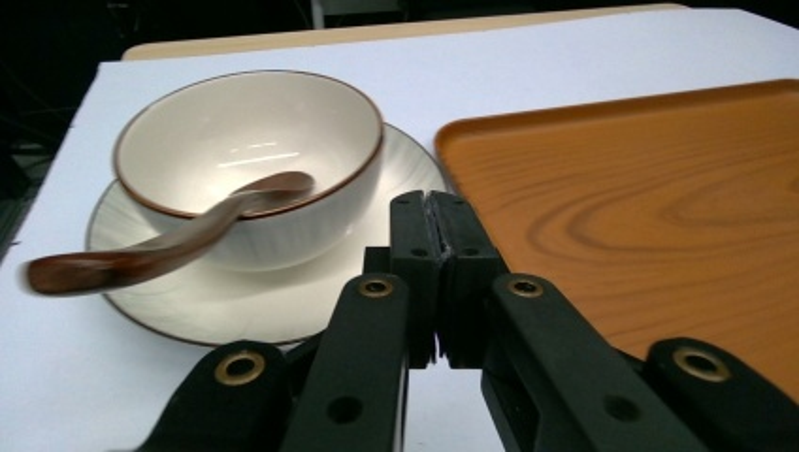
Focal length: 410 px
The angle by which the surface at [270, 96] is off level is 61 deg.
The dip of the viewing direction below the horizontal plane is 45 deg.
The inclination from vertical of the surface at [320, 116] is 25 deg.
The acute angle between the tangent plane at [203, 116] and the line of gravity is 28 deg.
